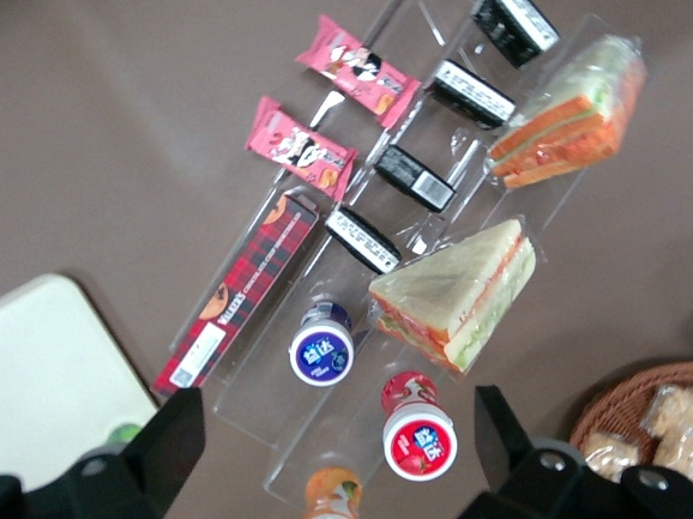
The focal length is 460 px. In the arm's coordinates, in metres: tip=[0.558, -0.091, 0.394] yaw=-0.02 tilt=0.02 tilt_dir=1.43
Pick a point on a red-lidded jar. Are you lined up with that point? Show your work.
Red-lidded jar: at (420, 433)
Going straight down, the gripper lands at: (362, 259)
Offset right in the image ≈ 0.042 m
Offset up in the image ≈ -0.115 m
Image right, in the arm's axes = (cos(yaw), sin(yaw)) = (cos(-0.02), sin(-0.02)) = (1.000, -0.020)
Image up, in the arm's axes = (-sin(yaw), cos(yaw)) = (0.020, 1.000)
Move = offset right × image right + offset up × image up = 0.042 × (1.000, -0.020) + (-0.115) × (0.020, 1.000) = (0.040, -0.116) m
New position = tip + move = (0.558, -0.091) + (0.040, -0.116) = (0.598, -0.207) m
Length of the move = √(0.040² + (-0.116)²) = 0.123 m
Lined up (within 0.02 m)? 0.123 ≥ 0.02, so no
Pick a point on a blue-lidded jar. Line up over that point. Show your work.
Blue-lidded jar: at (323, 351)
Going straight down, the gripper lands at: (362, 259)
Offset right in the image ≈ -0.035 m
Offset up in the image ≈ -0.074 m
Image right, in the arm's axes = (cos(yaw), sin(yaw)) = (cos(-0.02), sin(-0.02)) = (1.000, -0.020)
Image up, in the arm's axes = (-sin(yaw), cos(yaw)) = (0.020, 1.000)
Move = offset right × image right + offset up × image up = -0.035 × (1.000, -0.020) + (-0.074) × (0.020, 1.000) = (-0.036, -0.073) m
New position = tip + move = (0.558, -0.091) + (-0.036, -0.073) = (0.522, -0.164) m
Length of the move = √((-0.036)² + (-0.073)²) = 0.081 m
Lined up before the move (within 0.02 m)? 0.081 ≥ 0.02, so no
